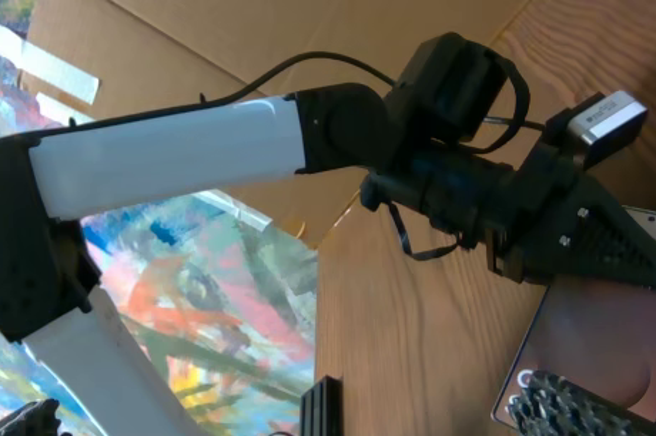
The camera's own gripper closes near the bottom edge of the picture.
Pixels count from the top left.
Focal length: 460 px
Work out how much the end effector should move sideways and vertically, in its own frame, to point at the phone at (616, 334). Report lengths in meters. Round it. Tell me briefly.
Move 0.21 meters to the right and 0.09 meters down.
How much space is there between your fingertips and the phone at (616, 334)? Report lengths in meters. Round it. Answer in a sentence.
The gap from the gripper tips to the phone at (616, 334) is around 0.29 meters.
